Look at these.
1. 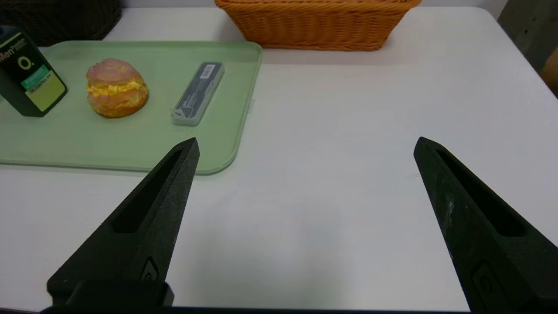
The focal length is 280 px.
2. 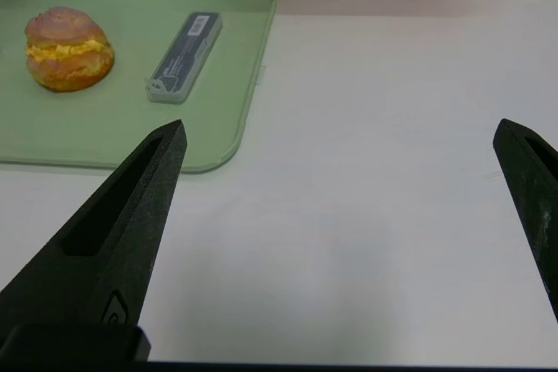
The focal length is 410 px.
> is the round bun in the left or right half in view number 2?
Left.
